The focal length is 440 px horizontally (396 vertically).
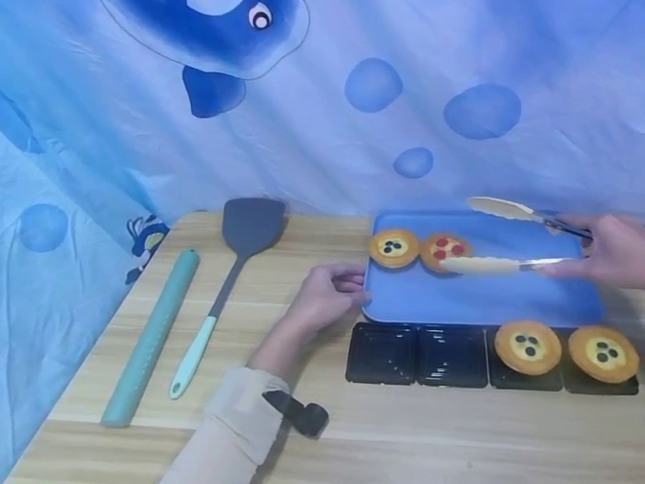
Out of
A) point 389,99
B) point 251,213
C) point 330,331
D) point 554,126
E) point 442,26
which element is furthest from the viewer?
point 251,213

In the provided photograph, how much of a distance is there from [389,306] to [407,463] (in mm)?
199

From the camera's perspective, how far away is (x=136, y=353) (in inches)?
22.68

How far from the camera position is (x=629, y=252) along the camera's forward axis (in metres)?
0.379

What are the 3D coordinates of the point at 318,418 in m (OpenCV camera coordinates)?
(-0.002, 0.203, 0.484)

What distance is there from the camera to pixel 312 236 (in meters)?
0.698

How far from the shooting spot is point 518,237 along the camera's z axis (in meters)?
0.612

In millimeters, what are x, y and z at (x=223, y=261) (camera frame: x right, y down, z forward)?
(-141, 29, 685)

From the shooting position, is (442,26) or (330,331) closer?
(442,26)

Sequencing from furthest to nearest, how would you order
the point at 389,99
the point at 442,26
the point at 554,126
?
the point at 389,99 > the point at 554,126 > the point at 442,26

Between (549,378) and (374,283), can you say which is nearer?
(549,378)

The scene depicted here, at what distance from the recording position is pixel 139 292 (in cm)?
67.6

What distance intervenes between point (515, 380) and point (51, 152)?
61.4 cm

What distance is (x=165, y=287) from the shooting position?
645 mm

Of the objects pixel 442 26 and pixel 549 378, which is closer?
pixel 442 26

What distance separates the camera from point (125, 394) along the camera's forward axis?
539mm

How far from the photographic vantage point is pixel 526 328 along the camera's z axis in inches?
19.21

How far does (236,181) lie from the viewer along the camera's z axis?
2.288 feet

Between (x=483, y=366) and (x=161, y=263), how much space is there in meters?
0.482

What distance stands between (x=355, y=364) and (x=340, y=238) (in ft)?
0.735

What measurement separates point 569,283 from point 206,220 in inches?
22.21

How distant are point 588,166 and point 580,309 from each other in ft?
0.671

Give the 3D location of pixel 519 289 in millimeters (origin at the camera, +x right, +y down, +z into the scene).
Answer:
(264, 73, 570)
